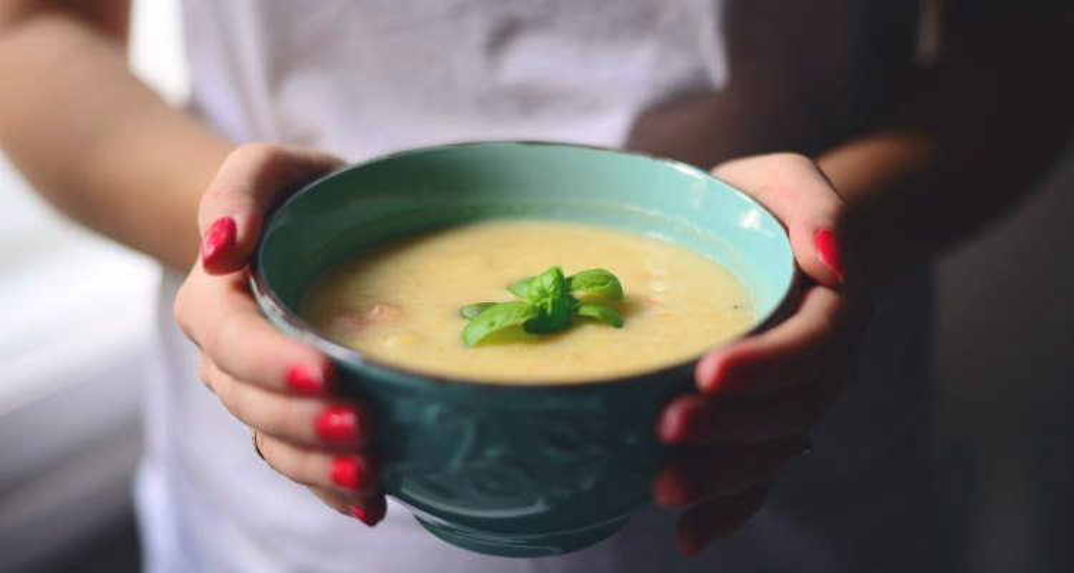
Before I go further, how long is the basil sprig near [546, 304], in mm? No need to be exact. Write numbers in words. Forty-seven millimetres
